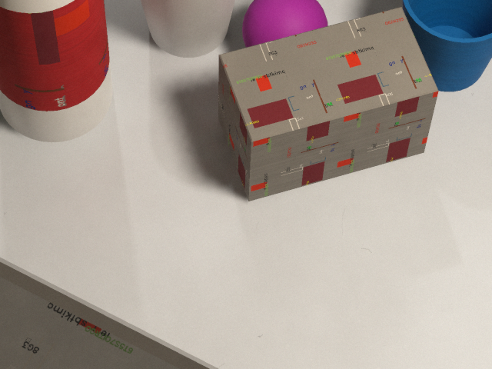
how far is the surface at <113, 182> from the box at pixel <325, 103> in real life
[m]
0.155

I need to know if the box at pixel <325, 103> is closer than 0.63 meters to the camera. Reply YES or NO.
NO

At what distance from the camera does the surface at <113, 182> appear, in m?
1.063

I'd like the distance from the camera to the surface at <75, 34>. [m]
0.978

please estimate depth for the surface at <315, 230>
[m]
1.050

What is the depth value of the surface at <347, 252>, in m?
1.043

